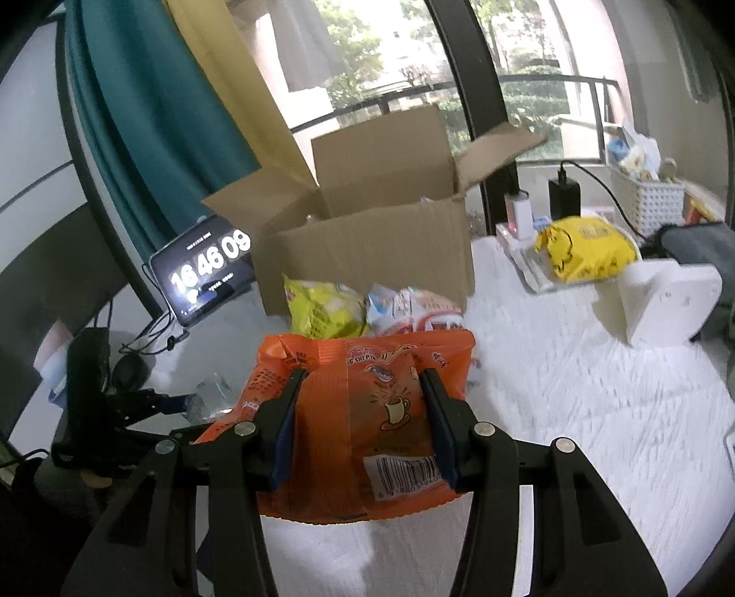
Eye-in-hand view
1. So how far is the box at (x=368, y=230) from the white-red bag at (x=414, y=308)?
5 in
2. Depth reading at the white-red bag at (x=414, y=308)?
8 in
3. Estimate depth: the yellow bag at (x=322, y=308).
9 in
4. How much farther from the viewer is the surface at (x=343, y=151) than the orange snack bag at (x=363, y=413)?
15 in
